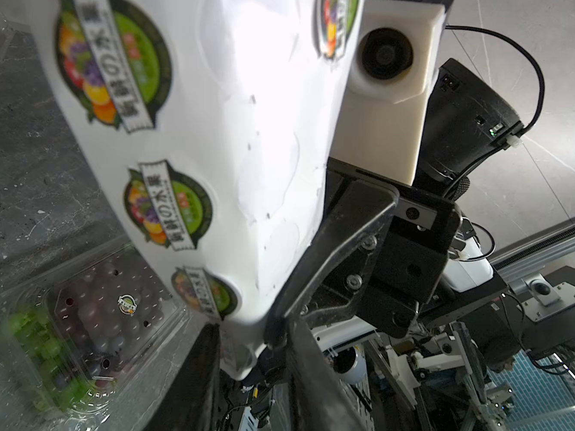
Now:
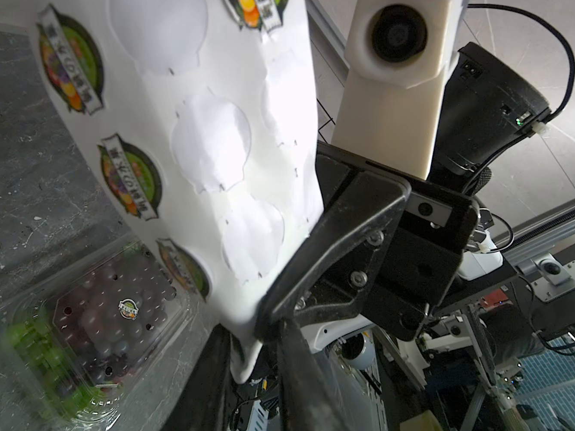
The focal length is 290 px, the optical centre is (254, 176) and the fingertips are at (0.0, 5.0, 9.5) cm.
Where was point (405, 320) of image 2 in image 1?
[397, 318]
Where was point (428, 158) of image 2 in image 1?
[413, 166]
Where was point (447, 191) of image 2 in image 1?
[431, 196]
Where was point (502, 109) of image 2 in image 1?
[477, 120]
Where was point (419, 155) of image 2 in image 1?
[405, 164]
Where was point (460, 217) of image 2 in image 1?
[444, 220]
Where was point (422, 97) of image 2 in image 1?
[408, 111]
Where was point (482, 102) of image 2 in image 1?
[459, 113]
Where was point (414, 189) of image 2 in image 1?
[402, 195]
